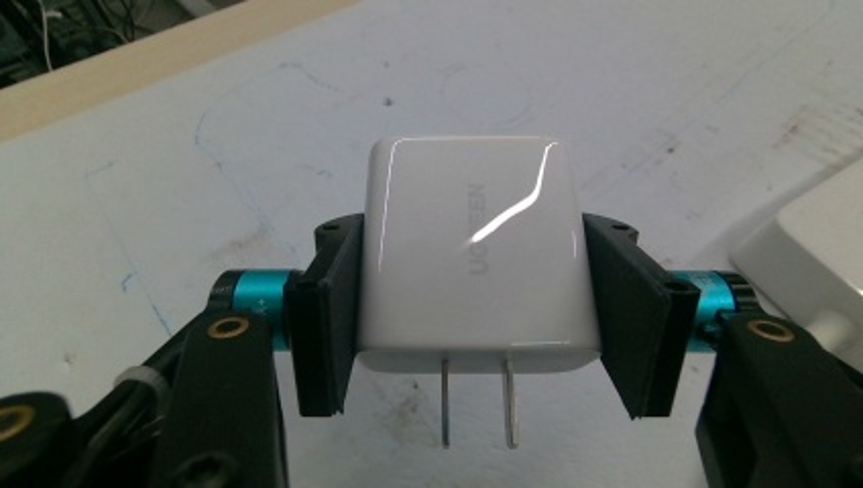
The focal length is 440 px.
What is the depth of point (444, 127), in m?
0.230
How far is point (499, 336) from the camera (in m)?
0.087
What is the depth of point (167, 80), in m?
0.244
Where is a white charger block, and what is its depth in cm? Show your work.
Pixel: (477, 299)
Edge pixels: (365, 254), (587, 254)
Apparent span = 587 − 365 = 222 px
Actual span ≈ 4.8 cm
Depth = focal length × actual span ÷ apparent span = 440 × 4.8 ÷ 222 = 9.5 cm
